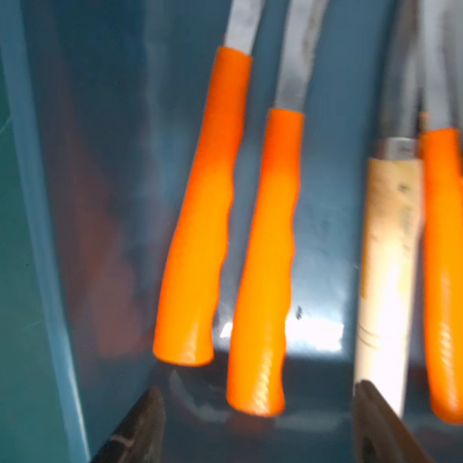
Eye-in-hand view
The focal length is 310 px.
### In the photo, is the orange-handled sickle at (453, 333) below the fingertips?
No.

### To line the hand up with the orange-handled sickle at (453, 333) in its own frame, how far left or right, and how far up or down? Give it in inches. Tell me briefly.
It's 4.1 inches to the right and 0.9 inches down.

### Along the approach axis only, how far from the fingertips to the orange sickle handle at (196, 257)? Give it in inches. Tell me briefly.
2.8 inches or so.

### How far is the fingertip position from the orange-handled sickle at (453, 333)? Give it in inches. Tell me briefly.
approx 4.8 inches

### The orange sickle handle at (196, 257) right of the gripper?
No

